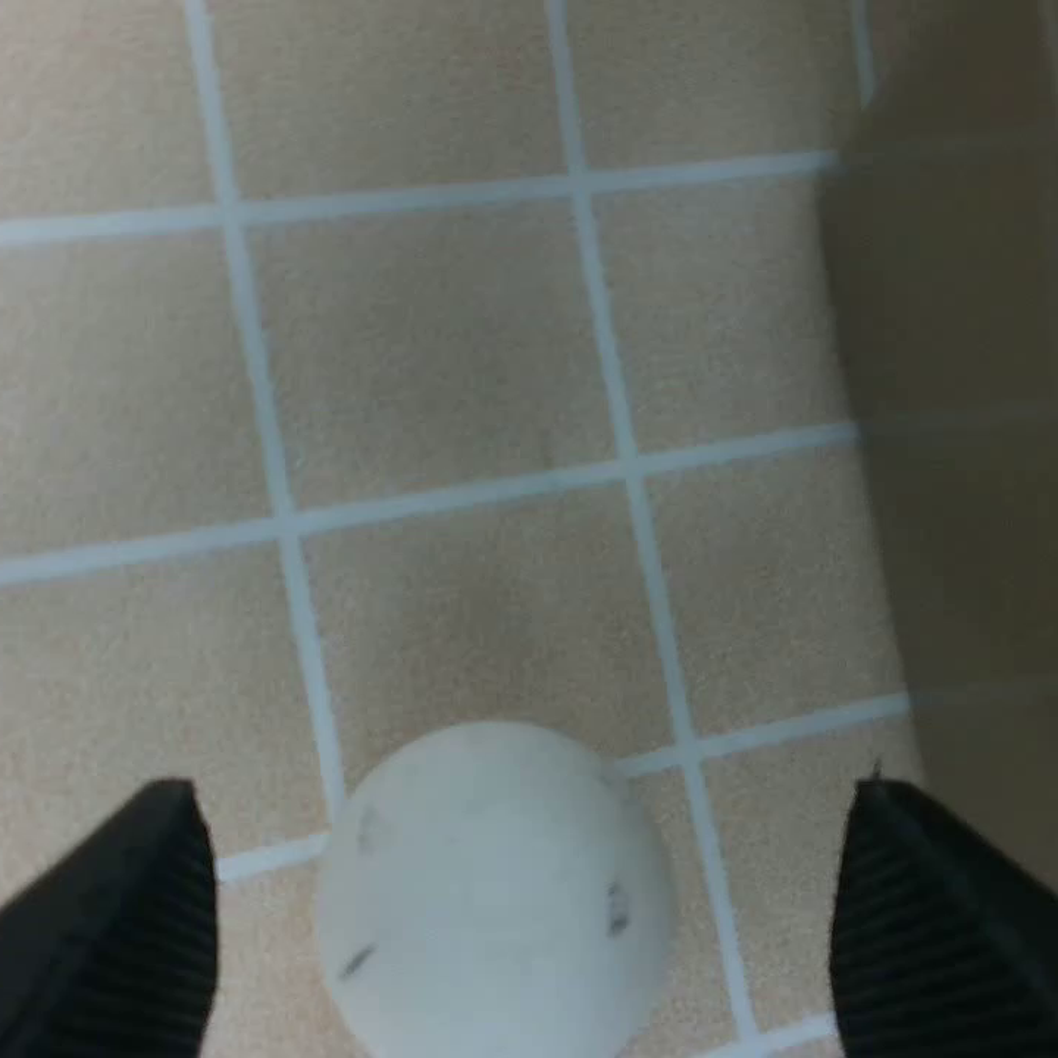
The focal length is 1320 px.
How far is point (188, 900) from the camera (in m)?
0.106
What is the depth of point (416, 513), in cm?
17.5
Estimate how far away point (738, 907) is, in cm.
18.1
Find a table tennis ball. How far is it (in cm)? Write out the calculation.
Pixel: (492, 905)
Endpoints: (318, 890), (672, 890)
Apparent size = 672 - 318 = 354 px
Actual size ≈ 3.9 cm
Distance from the camera = focal length × actual size / apparent size = 1320 × 3.9 / 354 = 14.5 cm
